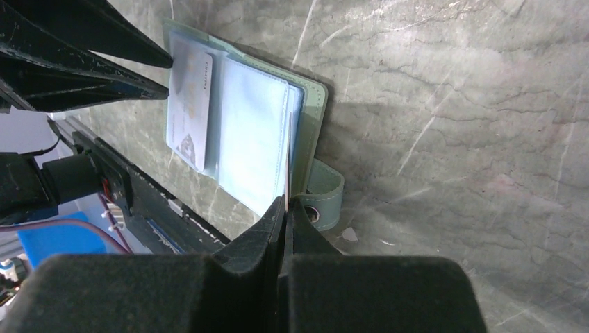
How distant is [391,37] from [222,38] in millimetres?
114

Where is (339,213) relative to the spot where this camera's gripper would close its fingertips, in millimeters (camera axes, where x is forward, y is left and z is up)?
(7, -26, -6)

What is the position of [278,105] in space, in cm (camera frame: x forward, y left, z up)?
(16.0, 1.1, 3.1)

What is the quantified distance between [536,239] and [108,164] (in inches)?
18.10

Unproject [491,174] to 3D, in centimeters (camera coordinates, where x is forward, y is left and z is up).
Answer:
(11.3, -7.2, -0.4)

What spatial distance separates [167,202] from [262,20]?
0.244 metres

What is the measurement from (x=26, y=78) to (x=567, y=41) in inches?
10.02

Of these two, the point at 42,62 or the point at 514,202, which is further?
the point at 42,62

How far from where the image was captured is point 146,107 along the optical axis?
300mm

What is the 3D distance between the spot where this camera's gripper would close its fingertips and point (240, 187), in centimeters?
6.5

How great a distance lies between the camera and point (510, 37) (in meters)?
0.097

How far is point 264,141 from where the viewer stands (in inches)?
6.91

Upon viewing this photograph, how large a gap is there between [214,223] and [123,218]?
26.0 centimetres

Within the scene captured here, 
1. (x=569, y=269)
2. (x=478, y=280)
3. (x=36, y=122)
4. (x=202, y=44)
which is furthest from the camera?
(x=36, y=122)

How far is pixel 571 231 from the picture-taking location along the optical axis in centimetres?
10.2

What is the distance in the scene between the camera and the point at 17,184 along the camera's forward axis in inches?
14.11

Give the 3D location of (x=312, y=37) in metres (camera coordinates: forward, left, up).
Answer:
(0.147, -0.006, 0.062)

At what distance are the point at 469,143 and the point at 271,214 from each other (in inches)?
3.17

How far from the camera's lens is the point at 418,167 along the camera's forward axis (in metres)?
0.132

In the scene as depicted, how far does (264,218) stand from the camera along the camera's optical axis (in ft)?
0.361

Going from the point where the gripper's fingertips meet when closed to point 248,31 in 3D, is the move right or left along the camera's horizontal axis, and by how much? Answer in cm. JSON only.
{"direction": "left", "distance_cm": 2.4}

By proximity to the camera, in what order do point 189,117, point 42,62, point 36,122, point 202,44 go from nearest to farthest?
1. point 42,62
2. point 202,44
3. point 189,117
4. point 36,122

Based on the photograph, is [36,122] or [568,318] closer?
[568,318]

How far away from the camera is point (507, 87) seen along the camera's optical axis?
102 millimetres

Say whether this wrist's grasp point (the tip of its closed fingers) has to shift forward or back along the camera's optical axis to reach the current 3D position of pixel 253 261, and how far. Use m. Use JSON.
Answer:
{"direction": "back", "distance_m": 0.079}

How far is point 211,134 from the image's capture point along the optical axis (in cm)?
21.1
